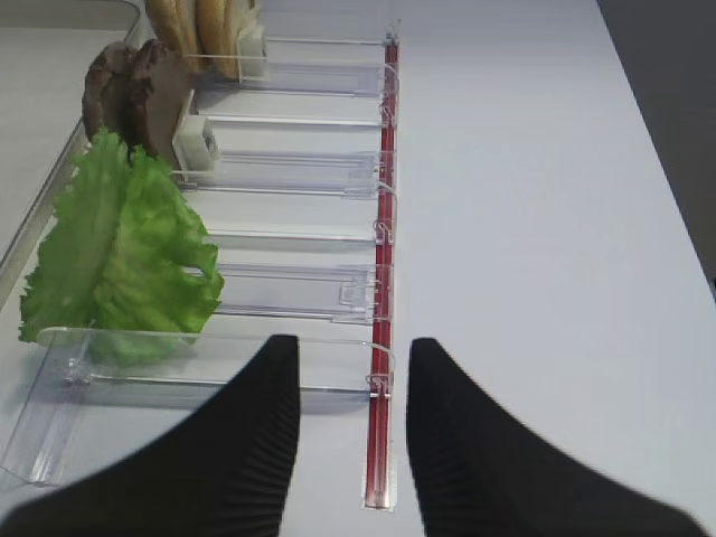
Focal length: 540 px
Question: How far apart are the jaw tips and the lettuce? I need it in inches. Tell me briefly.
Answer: About 7.8in straight-line.

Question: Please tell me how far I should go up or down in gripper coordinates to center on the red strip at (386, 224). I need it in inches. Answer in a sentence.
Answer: You'd move 2.0in down.

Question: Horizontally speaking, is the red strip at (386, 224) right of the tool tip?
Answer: yes

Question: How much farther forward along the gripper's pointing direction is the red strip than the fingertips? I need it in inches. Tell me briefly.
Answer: Roughly 9.7in.

